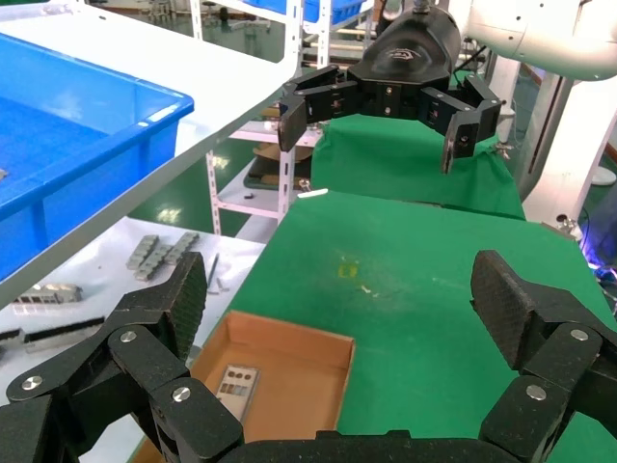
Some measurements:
Query: What distance is point x=148, y=362 from the camera at? Roughly is fine. Reply in plain English.
Result: 98 millimeters, roughly.
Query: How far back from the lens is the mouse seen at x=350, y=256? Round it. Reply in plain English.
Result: I can't see the mouse here.
Query: Is point x=125, y=152 less than 300 millimeters out from the lens? True or false?
Result: False
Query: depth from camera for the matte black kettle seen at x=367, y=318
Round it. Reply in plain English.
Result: I'd need a view that shows the matte black kettle, and this one doesn't.
